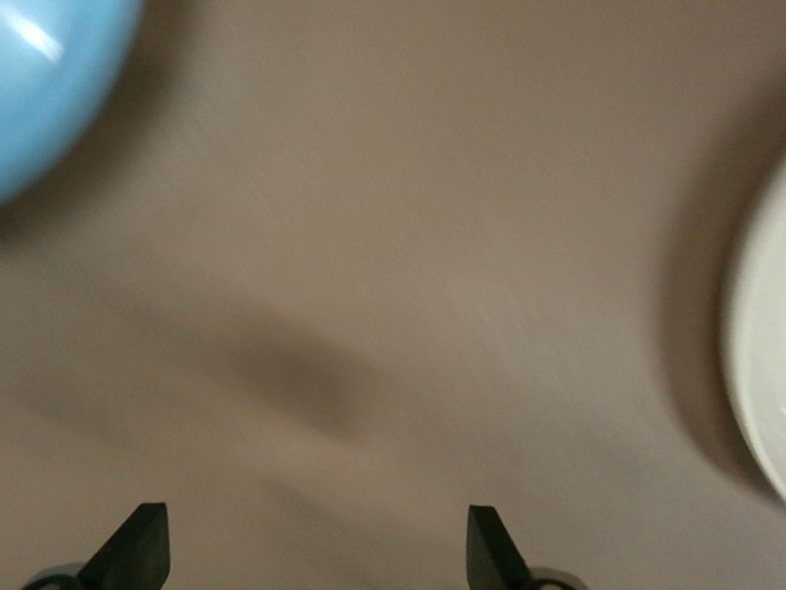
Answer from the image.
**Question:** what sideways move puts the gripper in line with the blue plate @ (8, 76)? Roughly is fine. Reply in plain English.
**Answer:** Approximately 0.10 metres left.

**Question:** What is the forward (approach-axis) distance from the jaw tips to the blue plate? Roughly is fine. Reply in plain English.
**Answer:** The blue plate is 0.02 metres ahead.

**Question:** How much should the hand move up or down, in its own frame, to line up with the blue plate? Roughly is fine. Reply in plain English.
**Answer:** Estimate: 0.15 metres up.

